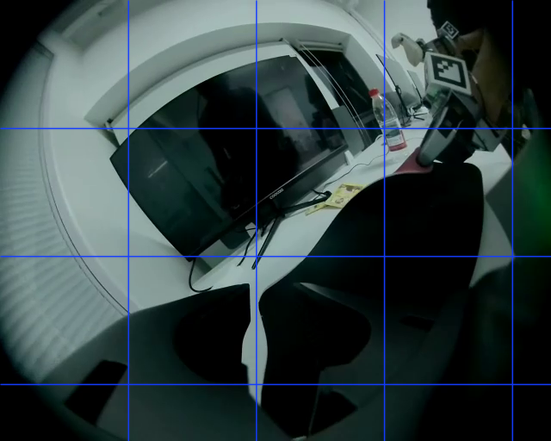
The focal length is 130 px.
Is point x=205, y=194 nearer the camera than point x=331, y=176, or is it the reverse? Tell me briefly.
Point x=205, y=194.

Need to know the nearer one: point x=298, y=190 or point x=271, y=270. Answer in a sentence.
That's point x=271, y=270.

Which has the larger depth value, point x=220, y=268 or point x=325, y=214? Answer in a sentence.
Point x=220, y=268 is farther.

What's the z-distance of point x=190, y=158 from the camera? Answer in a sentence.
The camera is 25.8 centimeters from point x=190, y=158.

